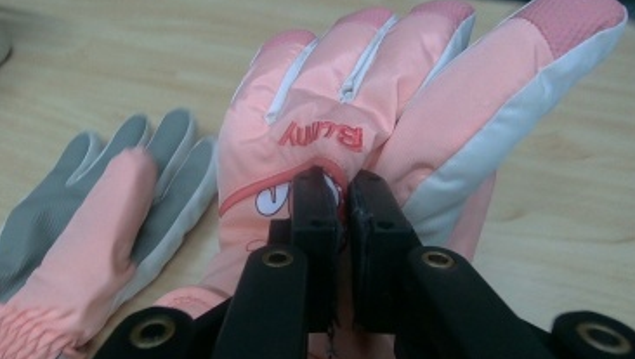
> depth of point column 464, row 129
Answer in a sentence.
Point column 464, row 129 appears at a camera distance of 10.7 centimetres.
> Which of the two, point column 89, row 11 or point column 632, row 269, is further from the camera? Answer in a sentence.
Of point column 89, row 11 and point column 632, row 269, the more remote from the camera is point column 89, row 11.
> I need the actual distance from point column 122, row 252 to point column 89, row 11, not the on-screen one. Answer in a sentence.
distance from point column 122, row 252 to point column 89, row 11 is roughly 31.6 centimetres
> Quick one: point column 122, row 252 nearer the lens than point column 573, row 214? (yes/no)
Yes.
